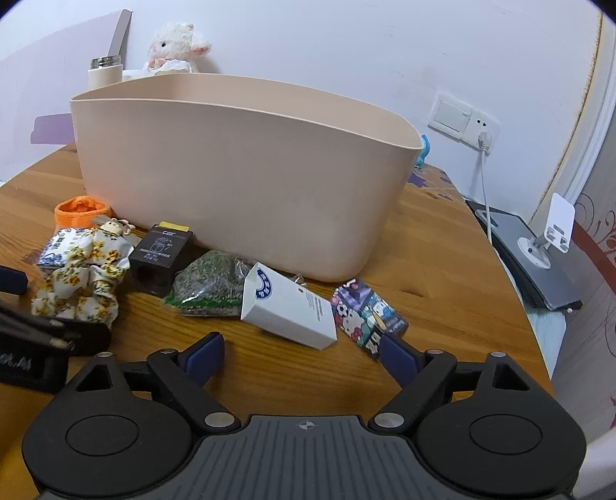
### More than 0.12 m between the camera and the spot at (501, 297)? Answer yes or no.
Yes

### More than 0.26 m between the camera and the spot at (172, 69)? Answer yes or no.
Yes

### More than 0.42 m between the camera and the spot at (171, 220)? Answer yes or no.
No

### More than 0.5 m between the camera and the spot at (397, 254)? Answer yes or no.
No

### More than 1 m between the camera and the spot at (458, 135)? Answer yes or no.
No

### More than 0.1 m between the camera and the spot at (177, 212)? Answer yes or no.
Yes

